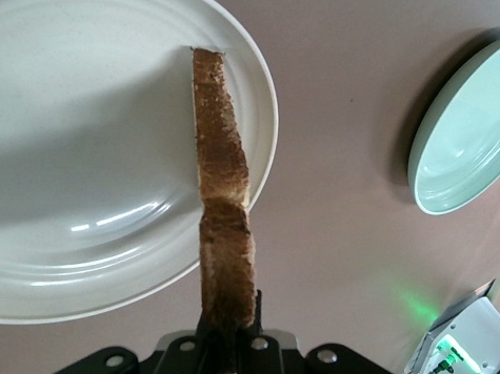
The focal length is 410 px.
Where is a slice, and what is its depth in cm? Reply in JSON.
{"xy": [227, 245], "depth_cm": 11.6}
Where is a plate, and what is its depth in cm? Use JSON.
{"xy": [61, 203], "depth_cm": 21.0}
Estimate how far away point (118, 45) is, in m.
0.190
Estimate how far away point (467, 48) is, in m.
0.351
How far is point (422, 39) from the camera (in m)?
0.313
